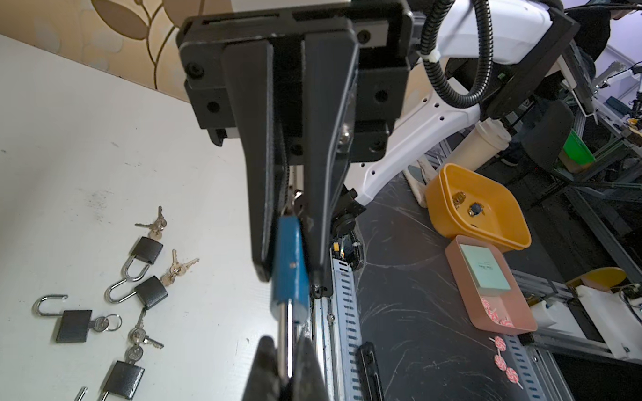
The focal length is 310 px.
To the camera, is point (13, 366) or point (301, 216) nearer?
point (301, 216)

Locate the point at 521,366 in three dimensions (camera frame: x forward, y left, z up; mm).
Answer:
(644, -363, -283)

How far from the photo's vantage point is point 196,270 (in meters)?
0.444

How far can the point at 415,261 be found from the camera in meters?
0.678

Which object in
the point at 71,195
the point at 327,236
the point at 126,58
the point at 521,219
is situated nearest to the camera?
the point at 327,236

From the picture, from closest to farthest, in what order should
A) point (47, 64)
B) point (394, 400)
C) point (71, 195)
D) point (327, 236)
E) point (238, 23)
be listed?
point (327, 236)
point (238, 23)
point (71, 195)
point (394, 400)
point (47, 64)

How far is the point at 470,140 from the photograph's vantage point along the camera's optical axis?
846 mm

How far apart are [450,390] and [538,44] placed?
475 mm

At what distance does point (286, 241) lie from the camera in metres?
0.094

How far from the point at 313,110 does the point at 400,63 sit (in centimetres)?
5.9

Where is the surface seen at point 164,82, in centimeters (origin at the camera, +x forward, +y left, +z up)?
(66.8, 36.2, 25.5)

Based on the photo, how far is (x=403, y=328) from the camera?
0.563 m

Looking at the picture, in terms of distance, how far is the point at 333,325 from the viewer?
1.642ft

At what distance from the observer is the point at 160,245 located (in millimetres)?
426

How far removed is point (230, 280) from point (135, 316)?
0.428 ft

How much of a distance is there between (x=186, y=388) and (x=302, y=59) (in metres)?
0.387

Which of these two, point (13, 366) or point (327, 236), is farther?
point (13, 366)

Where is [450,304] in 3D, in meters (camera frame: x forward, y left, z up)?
(0.651, -0.245, -0.185)

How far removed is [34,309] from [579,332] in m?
1.028

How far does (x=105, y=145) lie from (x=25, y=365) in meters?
0.308

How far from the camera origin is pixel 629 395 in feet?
2.504

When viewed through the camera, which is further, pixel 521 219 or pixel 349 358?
pixel 521 219

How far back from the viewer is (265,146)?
0.335 ft
